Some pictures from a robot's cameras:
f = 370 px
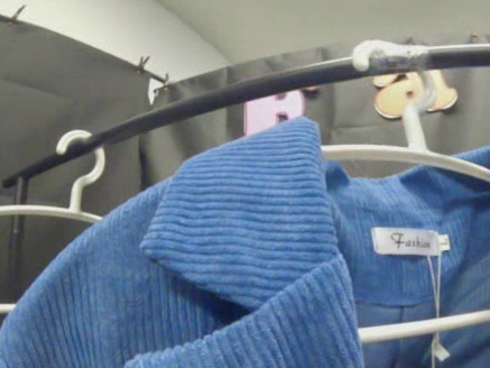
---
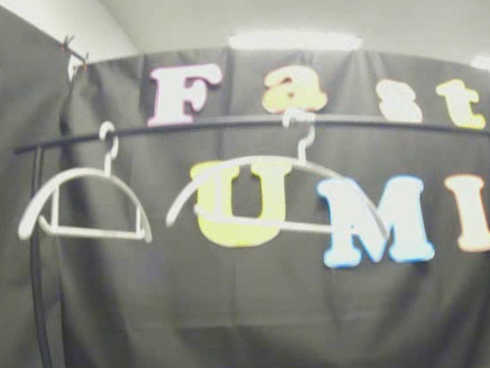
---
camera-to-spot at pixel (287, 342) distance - 0.932 m
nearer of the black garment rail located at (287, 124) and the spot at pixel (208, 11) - the black garment rail located at (287, 124)
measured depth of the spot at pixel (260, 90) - 1.338 m
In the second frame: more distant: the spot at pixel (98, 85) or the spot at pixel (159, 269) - the spot at pixel (98, 85)
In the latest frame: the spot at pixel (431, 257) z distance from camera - 0.982 m
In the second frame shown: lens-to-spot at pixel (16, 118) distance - 1.066 m
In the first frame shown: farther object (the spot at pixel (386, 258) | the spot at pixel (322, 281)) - the spot at pixel (386, 258)
